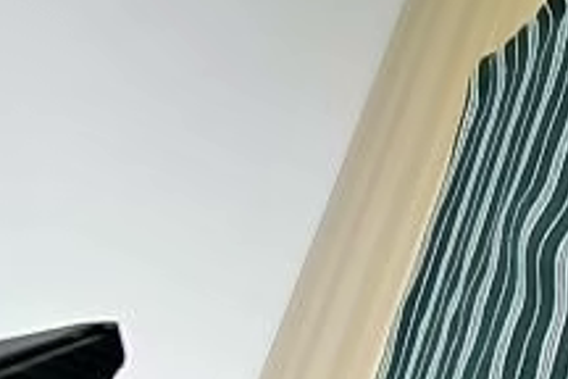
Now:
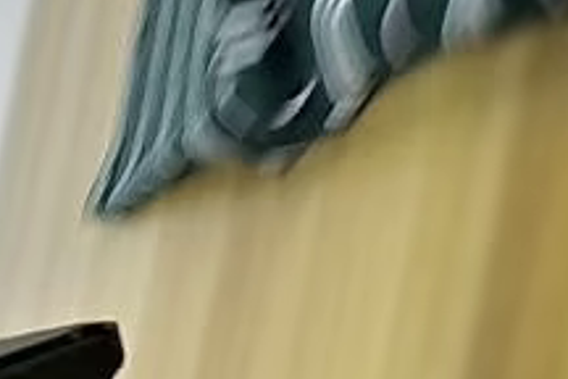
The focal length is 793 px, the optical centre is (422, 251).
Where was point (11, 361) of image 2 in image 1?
on the gripper
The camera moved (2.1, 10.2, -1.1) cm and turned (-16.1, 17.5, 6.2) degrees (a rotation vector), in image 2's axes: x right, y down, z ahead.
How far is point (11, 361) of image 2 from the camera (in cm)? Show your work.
Match in image 1: it moves with the camera, so can't triangulate
Estimated depth: about 7.8 cm
